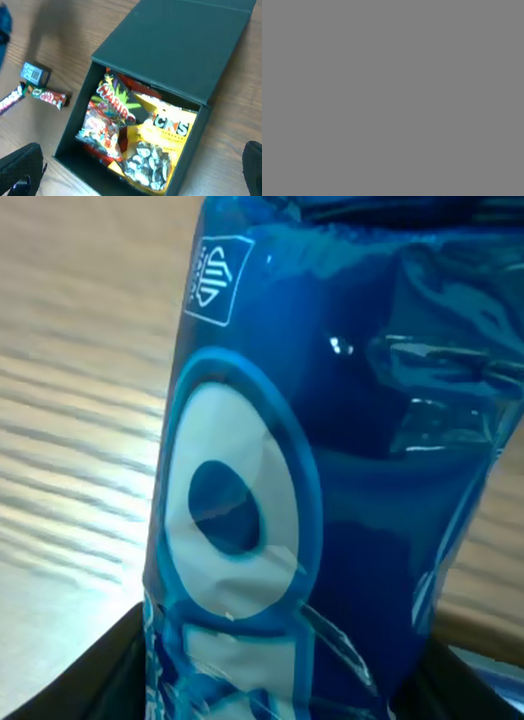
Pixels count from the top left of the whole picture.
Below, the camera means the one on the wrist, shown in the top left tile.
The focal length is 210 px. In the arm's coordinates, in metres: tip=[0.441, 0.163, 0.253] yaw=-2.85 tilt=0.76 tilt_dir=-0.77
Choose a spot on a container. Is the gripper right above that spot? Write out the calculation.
Container: at (186, 44)
Going straight down, the gripper lands at: (210, 136)
Gap right in the picture ≈ -0.022 m
Gap up in the picture ≈ 0.139 m
Picture right, in the arm's axes = (cos(yaw), sin(yaw)) = (cos(-2.85), sin(-2.85)) = (-0.958, -0.287)
Picture up, in the arm's axes = (-sin(yaw), cos(yaw)) = (0.287, -0.958)
Move = gap right × picture right + gap up × picture up = -0.022 × (-0.958, -0.287) + 0.139 × (0.287, -0.958) = (0.061, -0.127) m
Goal = tip + move = (0.441, 0.163) + (0.061, -0.127) = (0.502, 0.036) m
Length of the move = √(0.061² + (-0.127)²) = 0.141 m
Lined up (within 0.02 m)? 0.141 ≥ 0.02, so no
